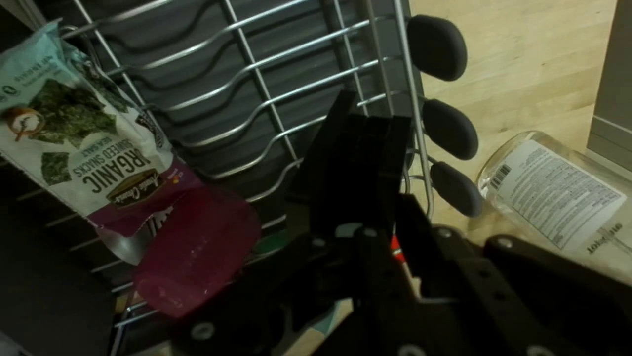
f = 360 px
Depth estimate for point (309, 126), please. 0.314 m
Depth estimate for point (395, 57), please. 0.287 m
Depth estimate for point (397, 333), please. 0.073 m
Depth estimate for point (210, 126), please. 0.304 m
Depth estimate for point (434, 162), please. 0.312 m
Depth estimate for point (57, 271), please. 0.302 m
